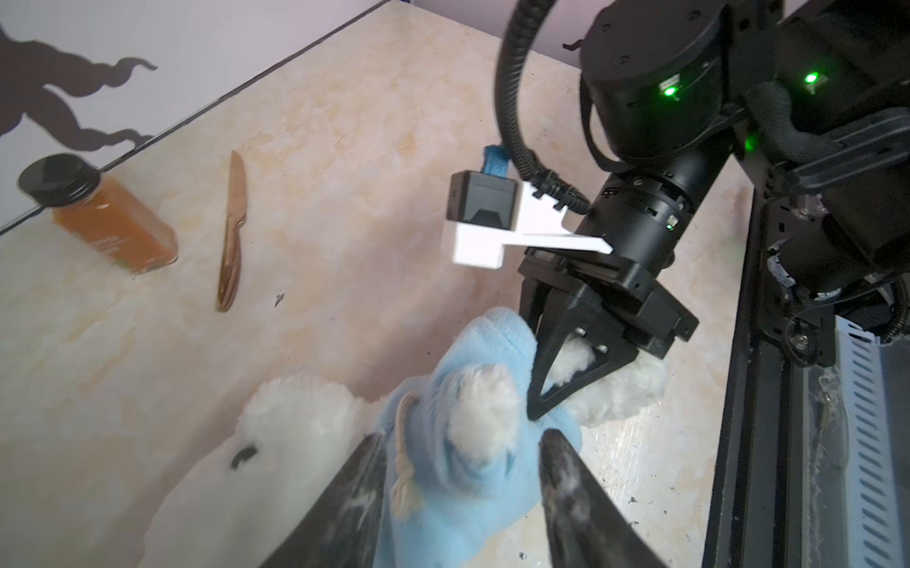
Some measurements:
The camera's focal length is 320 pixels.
Prompt: If this photo were rotated 180 degrees, would the brown spice jar end up left of centre?
A: no
B: yes
Response: A

Prompt: If a level laser beam moves upward across the image from its bottom, which of the tan drawstring or the brown spice jar does it cross first?
A: the tan drawstring
B: the brown spice jar
Response: A

Prompt: Would the left arm have the shorter reach to the brown spice jar, if arms stood at the photo's left and right edges?
A: no
B: yes
Response: B

Prompt: If the tan drawstring gets picked up only if it is not closer to the camera than the brown spice jar, does the tan drawstring get picked up?
A: no
B: yes
Response: A

Prompt: A list sorted from nearest to farthest from the camera puts the teddy bear before the brown spice jar. Is that order correct or wrong?
A: wrong
B: correct
Response: B

